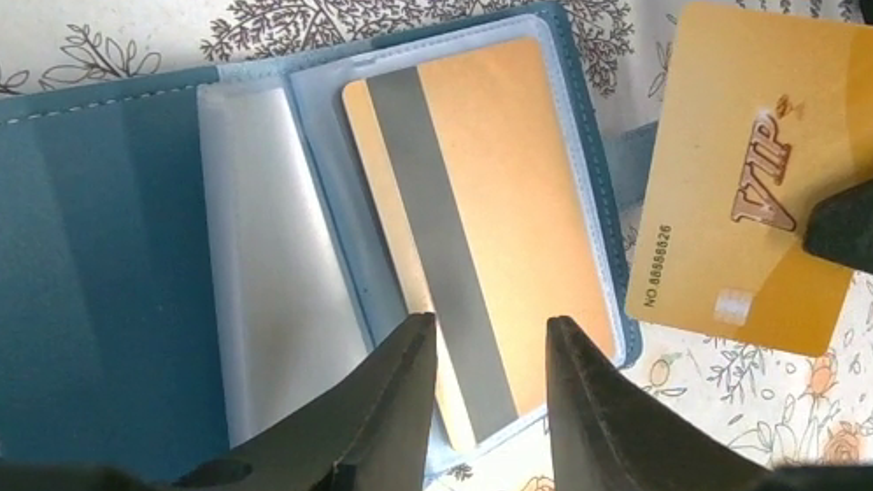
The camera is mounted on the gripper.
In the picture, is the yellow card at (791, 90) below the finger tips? No.
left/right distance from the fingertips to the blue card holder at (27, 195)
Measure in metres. Estimate: 0.079m to the left.
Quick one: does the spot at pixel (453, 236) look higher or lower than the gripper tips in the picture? The spot at pixel (453, 236) is higher in the picture.
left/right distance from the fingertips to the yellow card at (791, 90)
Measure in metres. Estimate: 0.067m to the right.
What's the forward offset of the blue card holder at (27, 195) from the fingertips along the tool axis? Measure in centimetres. 0.5cm or so.
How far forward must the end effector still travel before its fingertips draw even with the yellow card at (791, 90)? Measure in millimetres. Approx. 52mm.
